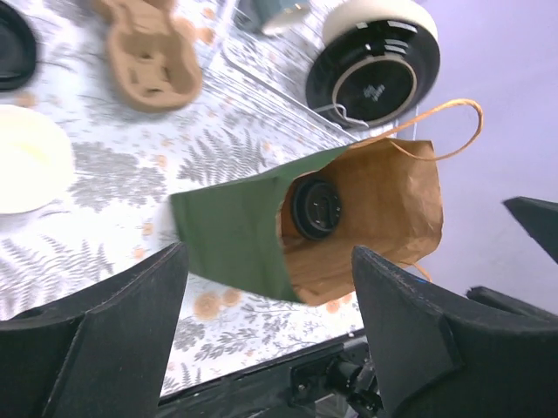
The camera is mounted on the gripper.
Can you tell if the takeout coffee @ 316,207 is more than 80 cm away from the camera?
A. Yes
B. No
B. No
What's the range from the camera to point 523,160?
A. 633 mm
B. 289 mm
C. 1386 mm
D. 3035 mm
A. 633 mm
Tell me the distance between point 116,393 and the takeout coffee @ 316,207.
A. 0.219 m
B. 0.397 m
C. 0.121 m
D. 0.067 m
B. 0.397 m
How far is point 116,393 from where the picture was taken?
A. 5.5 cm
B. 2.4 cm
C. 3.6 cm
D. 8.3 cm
D. 8.3 cm
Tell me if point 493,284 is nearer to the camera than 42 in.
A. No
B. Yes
B. Yes
